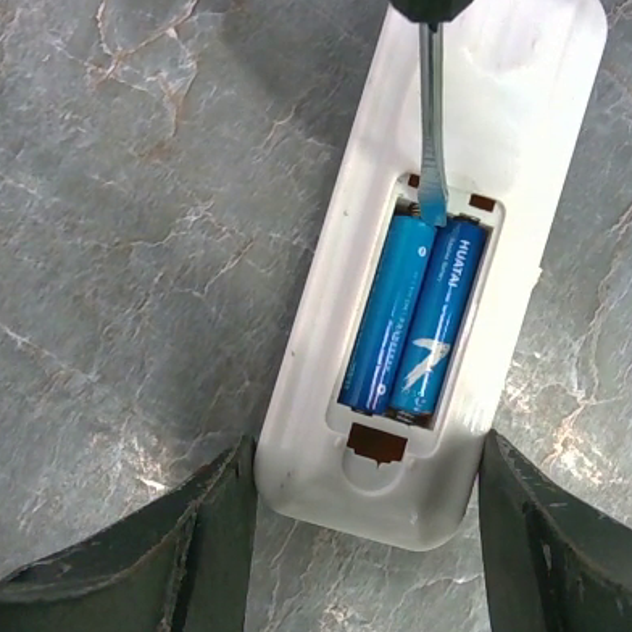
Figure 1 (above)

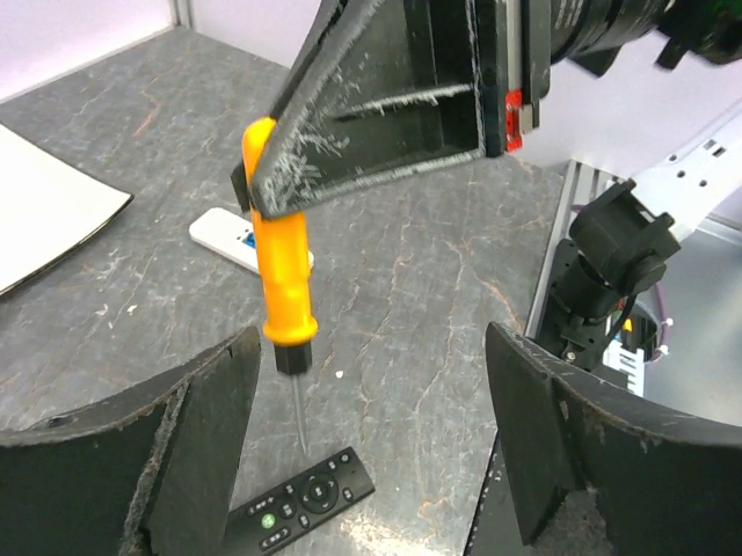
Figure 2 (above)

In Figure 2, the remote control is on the left.
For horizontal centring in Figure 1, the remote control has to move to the left.
